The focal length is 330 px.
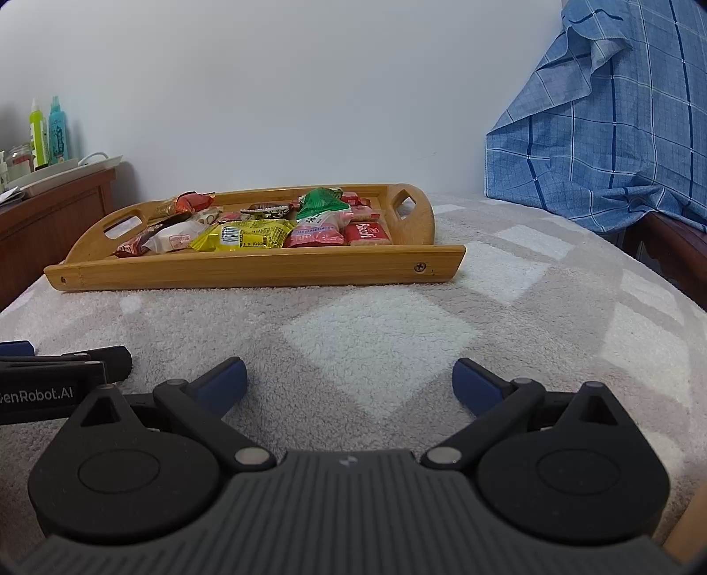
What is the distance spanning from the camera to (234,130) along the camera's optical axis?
1.981ft

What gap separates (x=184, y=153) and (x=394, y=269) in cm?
61.9

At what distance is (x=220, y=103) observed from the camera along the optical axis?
0.575 metres

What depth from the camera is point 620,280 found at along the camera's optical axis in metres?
0.246

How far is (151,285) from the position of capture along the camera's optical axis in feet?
0.759

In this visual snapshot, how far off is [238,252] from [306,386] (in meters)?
0.116

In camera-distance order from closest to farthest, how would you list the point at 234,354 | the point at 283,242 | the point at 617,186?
the point at 234,354, the point at 283,242, the point at 617,186

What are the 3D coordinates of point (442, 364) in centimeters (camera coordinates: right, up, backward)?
(4.8, -4.2, -16.2)

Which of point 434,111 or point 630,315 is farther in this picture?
point 434,111

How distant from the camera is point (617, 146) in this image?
0.471 metres

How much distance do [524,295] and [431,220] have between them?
93mm

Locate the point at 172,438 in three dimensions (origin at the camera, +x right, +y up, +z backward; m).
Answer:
(-0.038, -0.033, -0.057)

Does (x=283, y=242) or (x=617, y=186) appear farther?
(x=617, y=186)

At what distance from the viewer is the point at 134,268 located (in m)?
0.222

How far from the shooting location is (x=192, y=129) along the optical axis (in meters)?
0.595

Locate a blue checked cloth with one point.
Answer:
(619, 133)

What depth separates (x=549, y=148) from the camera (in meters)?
0.584

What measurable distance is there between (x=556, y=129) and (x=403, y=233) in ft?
1.900
